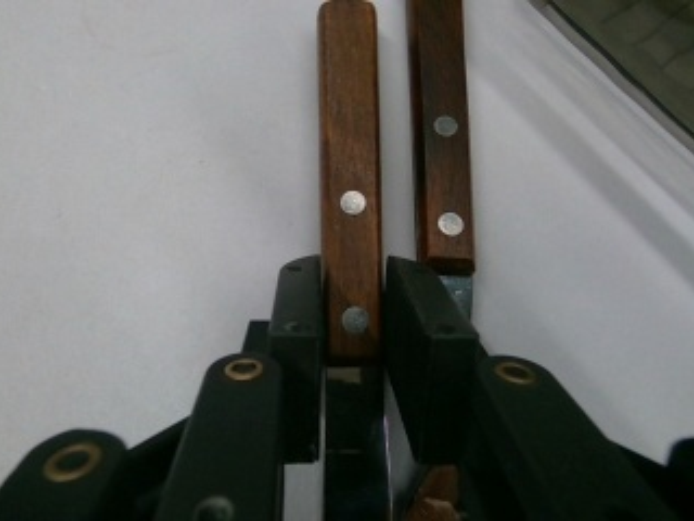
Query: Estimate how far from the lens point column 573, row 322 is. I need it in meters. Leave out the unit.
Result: 0.117
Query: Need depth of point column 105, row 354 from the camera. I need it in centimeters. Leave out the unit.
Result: 10.1
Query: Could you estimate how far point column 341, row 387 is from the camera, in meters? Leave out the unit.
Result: 0.087
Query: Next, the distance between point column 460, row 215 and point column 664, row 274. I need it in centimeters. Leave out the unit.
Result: 5.4
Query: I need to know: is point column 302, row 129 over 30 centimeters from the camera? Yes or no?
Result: no
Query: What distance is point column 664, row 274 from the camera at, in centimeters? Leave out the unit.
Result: 12.2
